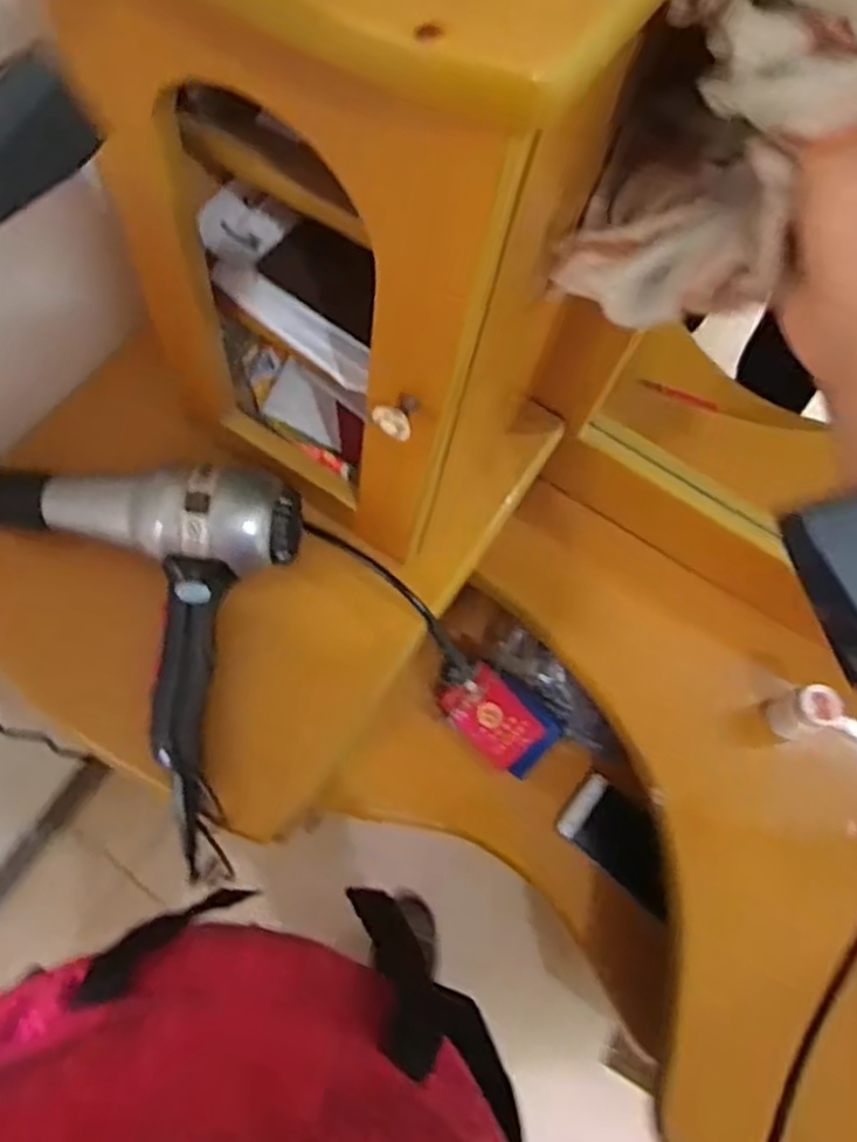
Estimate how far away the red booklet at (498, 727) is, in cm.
79.9
